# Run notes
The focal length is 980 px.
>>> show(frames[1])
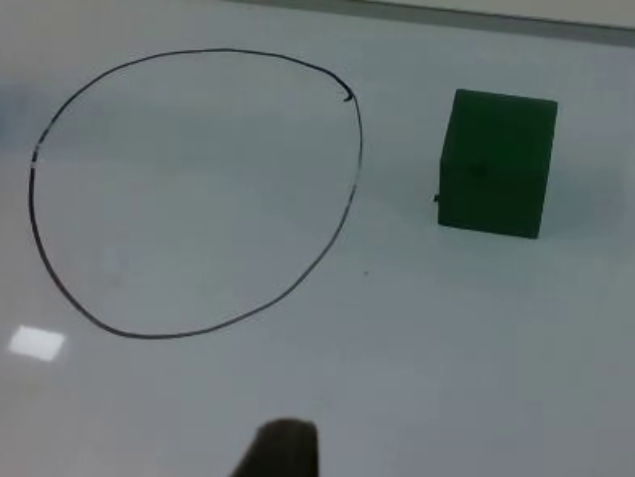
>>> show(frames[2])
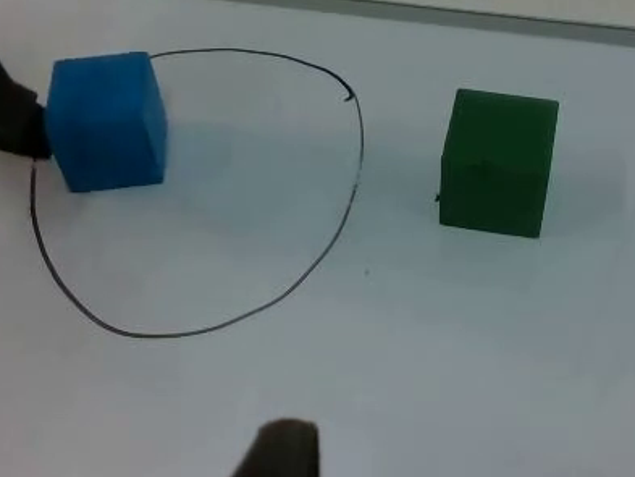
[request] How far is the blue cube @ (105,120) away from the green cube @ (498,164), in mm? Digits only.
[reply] 189
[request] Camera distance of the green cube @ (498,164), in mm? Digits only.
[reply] 441
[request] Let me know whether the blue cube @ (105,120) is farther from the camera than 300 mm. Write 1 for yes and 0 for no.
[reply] 1
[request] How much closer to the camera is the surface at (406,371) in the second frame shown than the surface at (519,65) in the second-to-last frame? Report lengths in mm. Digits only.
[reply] 124
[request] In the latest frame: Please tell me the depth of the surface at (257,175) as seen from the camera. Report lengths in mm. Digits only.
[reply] 517
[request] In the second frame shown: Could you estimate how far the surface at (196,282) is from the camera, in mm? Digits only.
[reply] 475
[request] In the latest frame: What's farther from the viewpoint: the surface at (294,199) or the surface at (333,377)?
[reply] surface at (294,199)
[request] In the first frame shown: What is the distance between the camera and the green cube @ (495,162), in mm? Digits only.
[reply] 441
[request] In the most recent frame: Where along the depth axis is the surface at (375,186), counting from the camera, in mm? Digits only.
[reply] 504
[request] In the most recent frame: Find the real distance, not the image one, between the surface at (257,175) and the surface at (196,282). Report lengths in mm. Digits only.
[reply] 73
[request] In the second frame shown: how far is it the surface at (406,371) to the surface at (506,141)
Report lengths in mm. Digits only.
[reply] 114
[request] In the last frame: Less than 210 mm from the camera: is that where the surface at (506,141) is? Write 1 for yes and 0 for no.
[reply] 0
